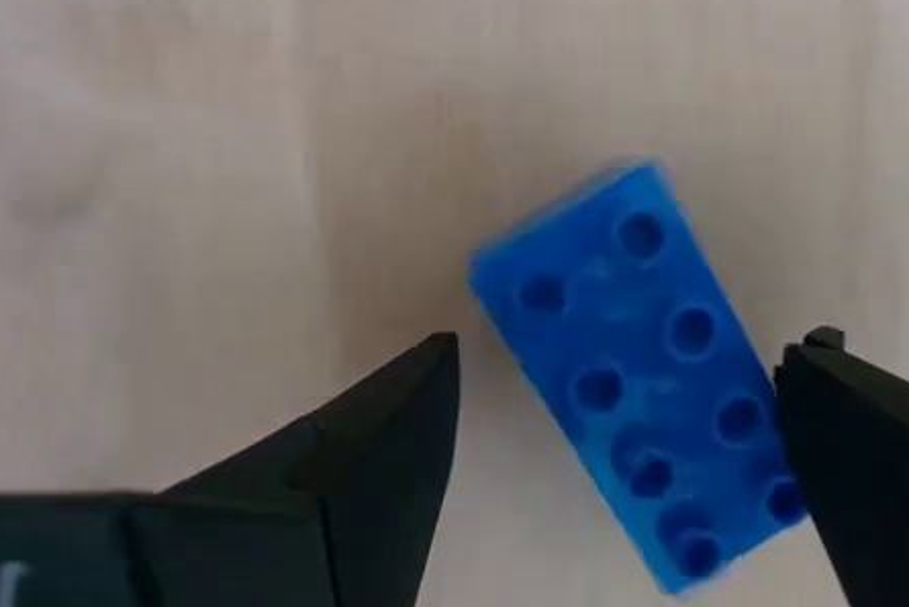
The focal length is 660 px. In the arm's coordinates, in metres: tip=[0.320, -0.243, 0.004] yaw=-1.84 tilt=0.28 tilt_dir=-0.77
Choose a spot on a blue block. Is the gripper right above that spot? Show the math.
Blue block: at (646, 399)
Going straight down, the gripper lands at: (610, 356)
Error right in the picture ≈ 0.003 m
Error up in the picture ≈ -0.002 m
Picture right, in the arm's axes = (cos(yaw), sin(yaw)) = (cos(-1.84), sin(-1.84)) = (-0.266, -0.964)
Picture up, in the arm's axes = (-sin(yaw), cos(yaw)) = (0.964, -0.266)
Move = error right × picture right + error up × picture up = 0.003 × (-0.266, -0.964) + (-0.002) × (0.964, -0.266) = (-0.003, -0.002) m
Target = tip + move = (0.320, -0.243) + (-0.003, -0.002) = (0.317, -0.245) m
Length of the move = √((-0.003)² + (-0.002)²) = 0.004 m
Lined up (within 0.02 m)? 0.004 < 0.02, so yes
